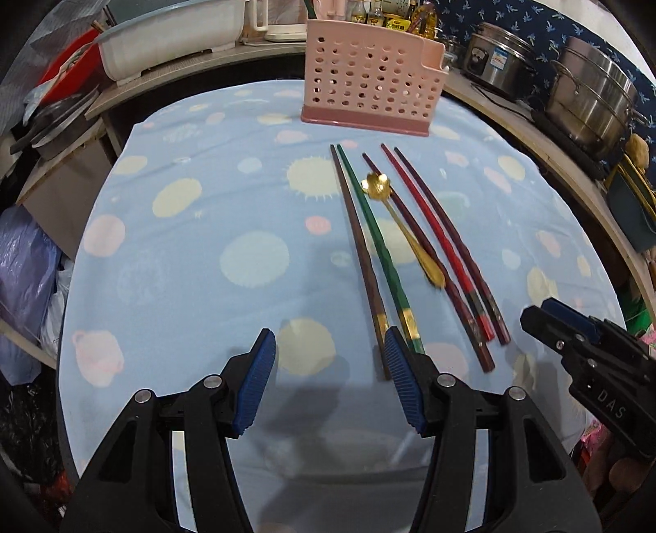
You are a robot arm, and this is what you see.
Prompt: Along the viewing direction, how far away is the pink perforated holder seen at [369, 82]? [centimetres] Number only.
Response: 24.8

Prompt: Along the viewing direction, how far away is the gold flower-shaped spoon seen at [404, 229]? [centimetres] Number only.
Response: 20.0

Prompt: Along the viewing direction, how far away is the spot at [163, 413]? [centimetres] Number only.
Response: 6.2

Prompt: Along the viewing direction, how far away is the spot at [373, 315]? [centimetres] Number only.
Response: 15.5

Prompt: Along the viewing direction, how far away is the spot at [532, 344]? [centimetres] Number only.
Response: 14.8

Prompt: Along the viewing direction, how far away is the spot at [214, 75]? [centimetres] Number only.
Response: 42.7

